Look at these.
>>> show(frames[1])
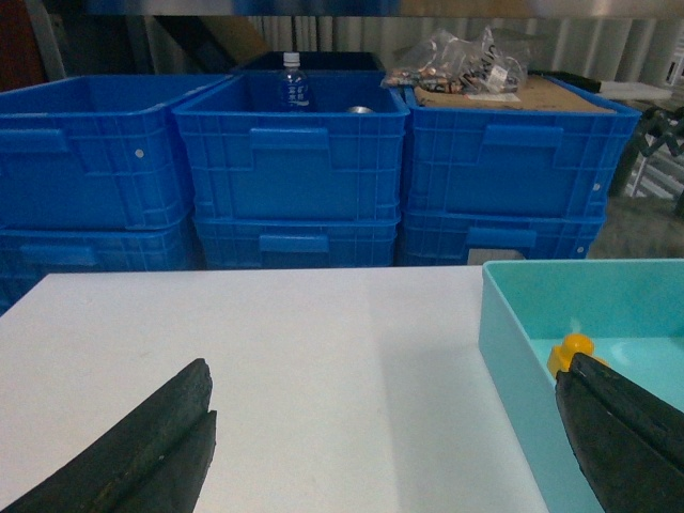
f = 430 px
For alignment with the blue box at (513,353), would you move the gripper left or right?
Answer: That's right.
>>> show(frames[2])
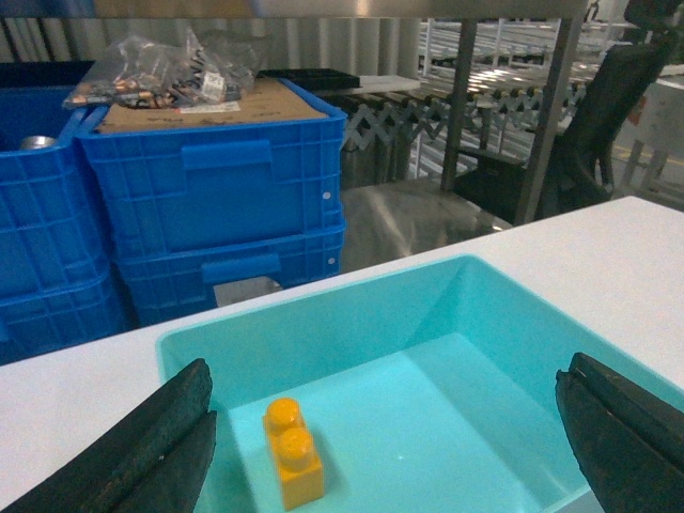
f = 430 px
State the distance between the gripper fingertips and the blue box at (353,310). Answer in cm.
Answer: About 31.9 centimetres straight-line.
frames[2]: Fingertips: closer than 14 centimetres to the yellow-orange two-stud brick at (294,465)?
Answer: no
